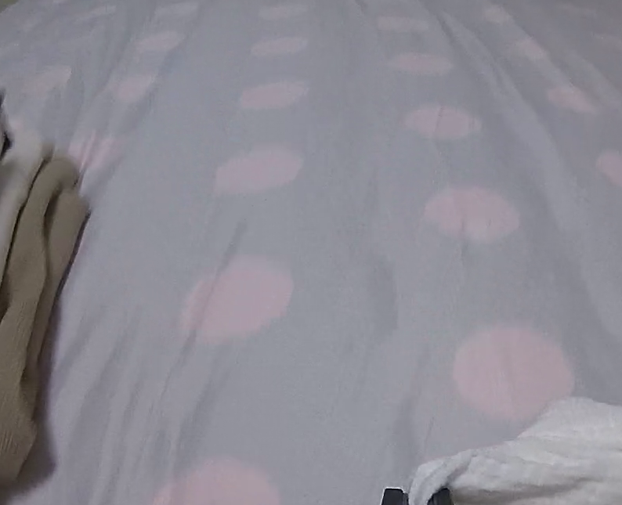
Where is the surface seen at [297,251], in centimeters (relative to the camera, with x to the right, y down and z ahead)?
(-0.9, -0.1, 38.2)

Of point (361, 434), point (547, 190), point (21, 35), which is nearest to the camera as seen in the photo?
point (361, 434)

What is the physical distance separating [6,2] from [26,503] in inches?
68.13

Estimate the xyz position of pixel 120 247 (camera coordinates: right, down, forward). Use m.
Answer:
(-0.132, -0.007, 0.397)

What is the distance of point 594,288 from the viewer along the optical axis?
0.347 metres

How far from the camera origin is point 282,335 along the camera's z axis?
1.079 ft

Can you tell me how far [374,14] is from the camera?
0.741 meters

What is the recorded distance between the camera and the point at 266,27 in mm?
712

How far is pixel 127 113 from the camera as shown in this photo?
556 mm

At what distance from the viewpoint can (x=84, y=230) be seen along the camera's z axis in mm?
418

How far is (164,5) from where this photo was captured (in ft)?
2.762

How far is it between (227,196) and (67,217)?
0.387ft

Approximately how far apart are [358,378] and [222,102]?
34.6 cm

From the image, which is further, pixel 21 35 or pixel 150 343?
pixel 21 35

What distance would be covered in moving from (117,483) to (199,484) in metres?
0.043

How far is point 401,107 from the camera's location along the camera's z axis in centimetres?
53.0

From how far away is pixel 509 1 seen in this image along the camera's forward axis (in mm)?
811

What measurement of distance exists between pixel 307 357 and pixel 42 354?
0.533 feet

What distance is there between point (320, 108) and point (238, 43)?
211mm

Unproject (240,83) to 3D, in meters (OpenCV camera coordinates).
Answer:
(-0.075, -0.173, 0.585)

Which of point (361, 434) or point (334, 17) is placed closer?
point (361, 434)

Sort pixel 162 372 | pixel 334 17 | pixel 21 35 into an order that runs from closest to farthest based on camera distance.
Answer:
pixel 162 372 → pixel 334 17 → pixel 21 35

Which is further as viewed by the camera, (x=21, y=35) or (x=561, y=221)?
(x=21, y=35)
